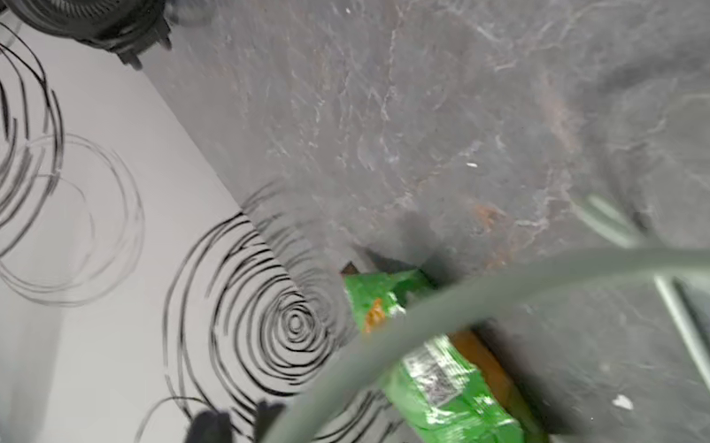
How much distance separates the camera from pixel (643, 213) in cm?

Approx. 18.4 cm.

For pixel (634, 121) and pixel (356, 293), which is farther from the camera?

Pixel (356, 293).

How much more depth does pixel (631, 285) have than pixel (574, 72) in cm?

Approx. 4.7 cm.

Pixel (176, 400) from pixel (574, 72), distance in cm?

Approx. 66.9 cm.

Pixel (176, 400) vs pixel (450, 32), which is nearer the lens?

Pixel (450, 32).

How far does pixel (450, 32) sit from pixel (356, 293) in cm?

Approx. 23.2 cm.

I need the actual distance from pixel (634, 121) to pixel (631, 285), not the on-screen one. Report lengths in cm.

Approx. 6.6 cm.

